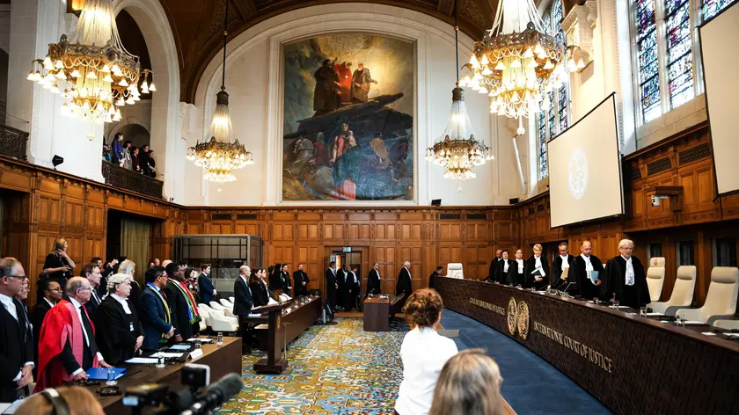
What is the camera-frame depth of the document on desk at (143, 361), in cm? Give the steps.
Edges: (125, 360), (158, 361)
Physical size across the line of sight ≈ 27.9 cm
Size in pixels = √((158 − 125)² + (361 − 360)²) = 33 px
Focal length ≈ 520 px
Depth = focal length × physical size / size in pixels = 520 × 27.9 / 33 = 439.6 cm
